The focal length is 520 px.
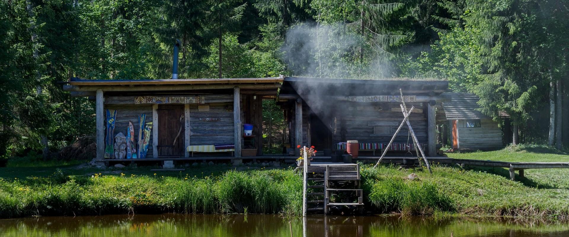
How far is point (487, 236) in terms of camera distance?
1141cm

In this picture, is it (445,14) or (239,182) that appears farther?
(445,14)

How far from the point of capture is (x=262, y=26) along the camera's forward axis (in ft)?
113

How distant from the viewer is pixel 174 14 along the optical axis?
91.0ft

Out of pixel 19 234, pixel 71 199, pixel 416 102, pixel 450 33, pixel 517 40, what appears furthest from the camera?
pixel 450 33

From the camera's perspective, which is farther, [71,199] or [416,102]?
[416,102]

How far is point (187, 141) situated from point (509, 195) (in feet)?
34.9

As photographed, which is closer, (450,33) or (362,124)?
(362,124)

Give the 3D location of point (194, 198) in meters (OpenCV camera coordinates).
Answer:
(-2.44, 2.19, 14.27)

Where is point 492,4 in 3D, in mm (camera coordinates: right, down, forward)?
(10906, -5954, 27453)

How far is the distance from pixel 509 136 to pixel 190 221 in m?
22.7

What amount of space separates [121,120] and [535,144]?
2076 cm

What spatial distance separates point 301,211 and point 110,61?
18.6m

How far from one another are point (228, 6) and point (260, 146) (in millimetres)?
13012

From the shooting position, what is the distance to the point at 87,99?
26.0 metres

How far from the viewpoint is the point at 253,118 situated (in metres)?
19.9

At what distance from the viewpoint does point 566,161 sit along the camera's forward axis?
2120 cm

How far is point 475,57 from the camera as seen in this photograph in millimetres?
29391

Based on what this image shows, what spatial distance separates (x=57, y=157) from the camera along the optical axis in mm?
24000

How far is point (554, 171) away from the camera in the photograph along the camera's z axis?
18562 millimetres

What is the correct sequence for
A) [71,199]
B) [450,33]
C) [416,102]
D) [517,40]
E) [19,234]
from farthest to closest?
[450,33] → [517,40] → [416,102] → [71,199] → [19,234]

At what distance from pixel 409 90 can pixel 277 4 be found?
15.6m

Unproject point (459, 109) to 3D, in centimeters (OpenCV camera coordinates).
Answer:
(970, -52, 2909)
